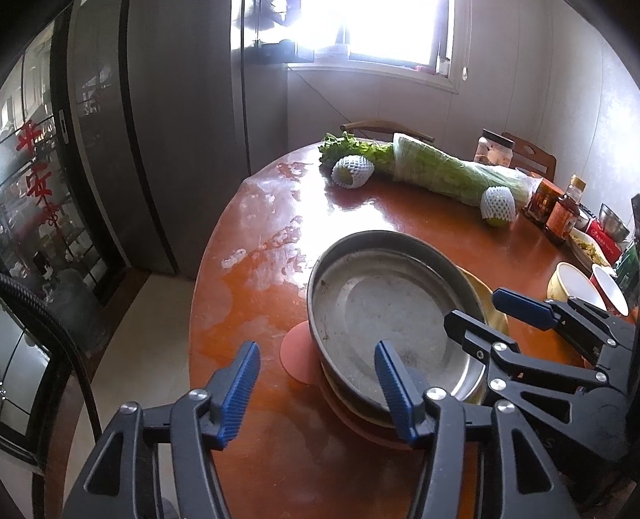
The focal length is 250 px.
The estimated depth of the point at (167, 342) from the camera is 94.7cm.
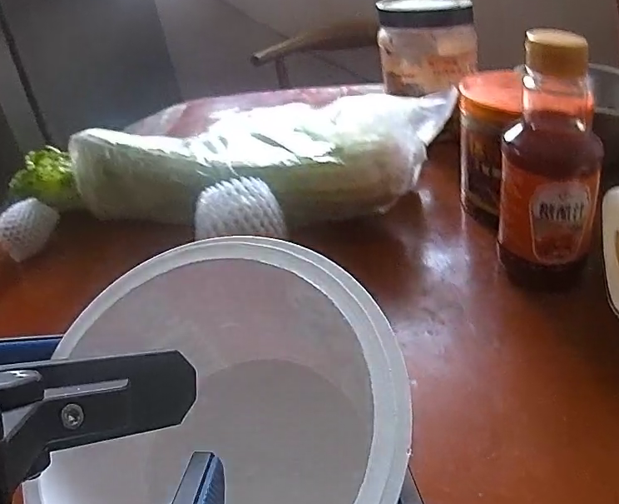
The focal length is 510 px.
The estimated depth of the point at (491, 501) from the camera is 19.6cm.
